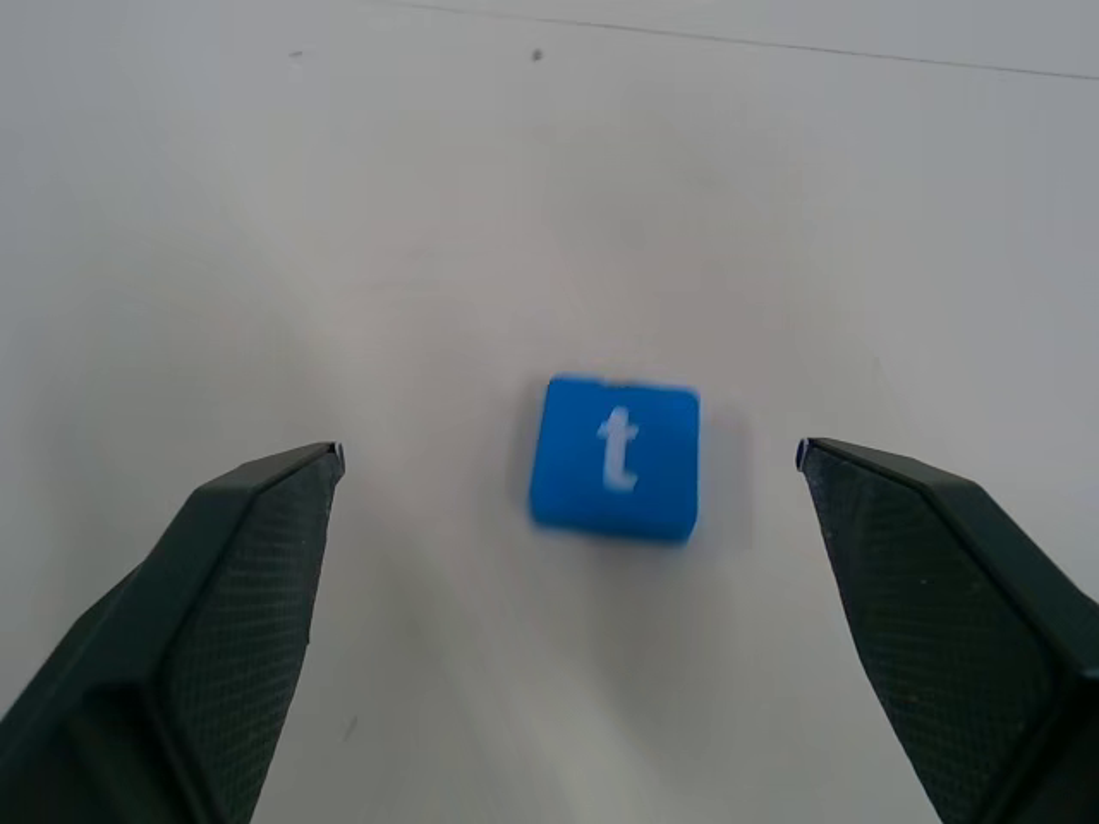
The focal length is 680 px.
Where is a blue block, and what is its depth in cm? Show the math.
Position in the image: (615, 459)
Edges: (536, 450), (697, 467)
Size in the image = sqrt((697 - 536)^2 + (467 - 450)^2) = 162 px
True size: about 3.2 cm
Depth = focal length * true size / size in the image = 680 * 3.2 / 162 = 13.4 cm
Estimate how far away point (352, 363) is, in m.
0.165
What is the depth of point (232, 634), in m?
0.065
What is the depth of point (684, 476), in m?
0.133
